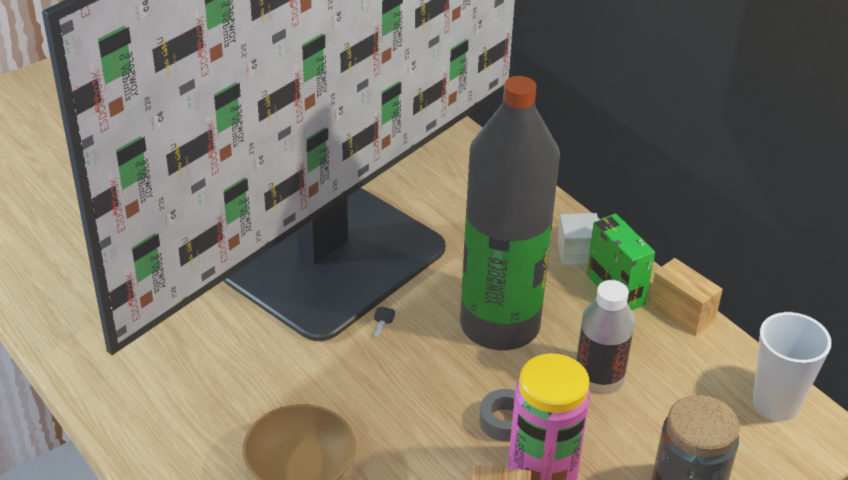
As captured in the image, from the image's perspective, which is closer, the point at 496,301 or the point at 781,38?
the point at 496,301

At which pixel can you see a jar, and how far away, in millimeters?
[697,441], 1210 millimeters

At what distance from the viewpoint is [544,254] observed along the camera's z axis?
1367 millimetres

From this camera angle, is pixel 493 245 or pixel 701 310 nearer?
pixel 493 245

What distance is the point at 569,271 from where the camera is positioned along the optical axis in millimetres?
1527

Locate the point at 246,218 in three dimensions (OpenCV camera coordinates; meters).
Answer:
(-0.179, -0.022, 1.358)

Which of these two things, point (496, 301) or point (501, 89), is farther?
point (501, 89)

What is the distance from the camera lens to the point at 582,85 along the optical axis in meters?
2.04

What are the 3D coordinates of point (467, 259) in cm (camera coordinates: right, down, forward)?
(4.5, 2.0, 138.3)

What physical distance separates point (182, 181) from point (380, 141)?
29.2 centimetres

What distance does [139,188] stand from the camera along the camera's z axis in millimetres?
1214

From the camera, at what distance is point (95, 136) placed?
1.14 metres

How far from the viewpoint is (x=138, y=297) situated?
1284 millimetres

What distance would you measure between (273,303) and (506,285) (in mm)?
266

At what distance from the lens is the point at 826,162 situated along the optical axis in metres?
1.70

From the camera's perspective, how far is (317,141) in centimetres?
139.0

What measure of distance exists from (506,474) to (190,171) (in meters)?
0.41

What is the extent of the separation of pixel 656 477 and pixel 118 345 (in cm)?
52.8

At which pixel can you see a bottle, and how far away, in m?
(508,222), 1.314 m
